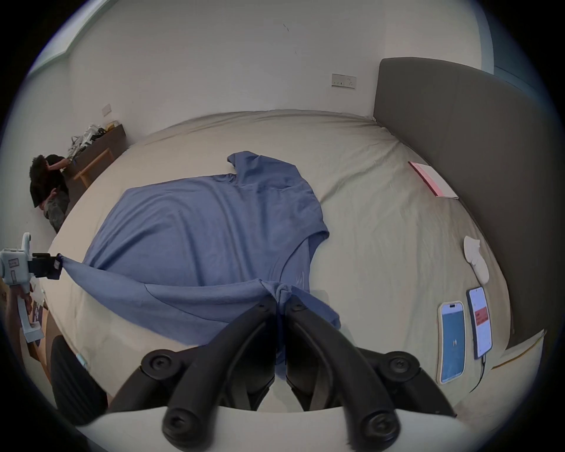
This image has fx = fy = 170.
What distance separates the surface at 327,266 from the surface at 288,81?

~119.4 cm

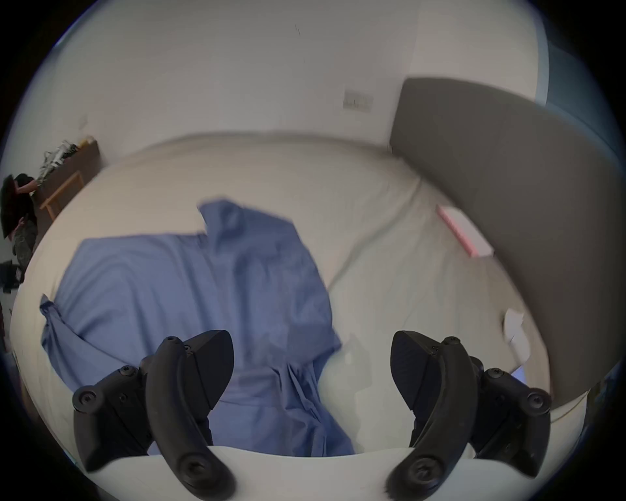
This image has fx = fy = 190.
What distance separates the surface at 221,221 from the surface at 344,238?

~23.3 cm

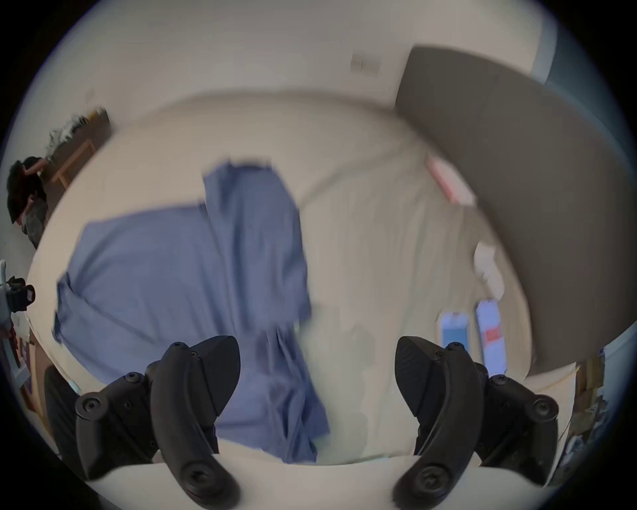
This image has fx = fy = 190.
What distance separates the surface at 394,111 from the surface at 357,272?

~119.5 cm

